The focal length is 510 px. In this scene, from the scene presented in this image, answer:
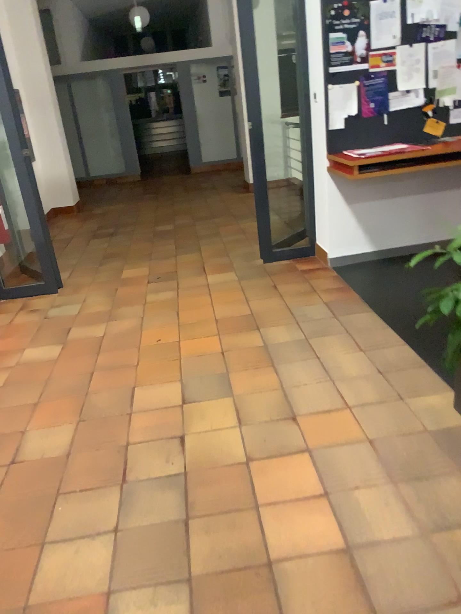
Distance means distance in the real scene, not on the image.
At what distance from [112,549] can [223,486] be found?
447 mm

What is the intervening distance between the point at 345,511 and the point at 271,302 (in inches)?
78.2

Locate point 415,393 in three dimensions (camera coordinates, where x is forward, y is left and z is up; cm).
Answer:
(236, -86, -43)

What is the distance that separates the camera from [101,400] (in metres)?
2.59

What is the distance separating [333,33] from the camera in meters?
3.52

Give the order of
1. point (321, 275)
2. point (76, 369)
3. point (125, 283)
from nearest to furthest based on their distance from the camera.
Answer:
point (76, 369)
point (321, 275)
point (125, 283)

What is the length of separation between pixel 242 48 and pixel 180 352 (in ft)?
8.50

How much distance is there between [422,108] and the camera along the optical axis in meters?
3.71

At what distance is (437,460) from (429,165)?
2.37m

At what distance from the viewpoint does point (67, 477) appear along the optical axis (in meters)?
2.07

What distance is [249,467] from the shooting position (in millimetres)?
2008

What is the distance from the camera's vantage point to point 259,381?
2621 mm

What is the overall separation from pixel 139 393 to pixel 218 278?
1.74m

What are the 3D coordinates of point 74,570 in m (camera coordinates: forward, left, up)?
(1.64, 0.50, -0.87)

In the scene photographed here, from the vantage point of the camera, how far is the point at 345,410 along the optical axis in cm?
230

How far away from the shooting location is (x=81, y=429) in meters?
2.38

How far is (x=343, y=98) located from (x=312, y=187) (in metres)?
0.77

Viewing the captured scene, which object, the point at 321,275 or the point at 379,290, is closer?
the point at 379,290

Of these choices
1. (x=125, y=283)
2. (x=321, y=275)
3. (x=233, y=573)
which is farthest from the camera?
(x=125, y=283)

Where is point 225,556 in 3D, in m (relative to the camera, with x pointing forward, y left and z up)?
(1.63, 0.01, -0.82)

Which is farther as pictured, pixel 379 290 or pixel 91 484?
pixel 379 290

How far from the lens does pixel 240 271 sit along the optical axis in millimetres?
4301

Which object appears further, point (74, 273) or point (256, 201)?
point (74, 273)
